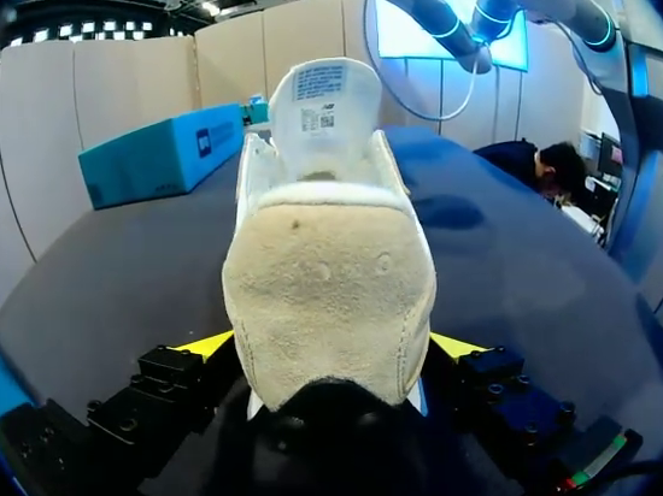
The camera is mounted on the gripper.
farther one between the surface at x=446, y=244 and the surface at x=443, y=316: surface at x=446, y=244
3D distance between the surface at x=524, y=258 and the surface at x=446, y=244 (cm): 9
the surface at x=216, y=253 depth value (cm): 24
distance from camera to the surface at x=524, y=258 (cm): 21
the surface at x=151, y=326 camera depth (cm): 16
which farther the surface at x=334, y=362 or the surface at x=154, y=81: surface at x=154, y=81
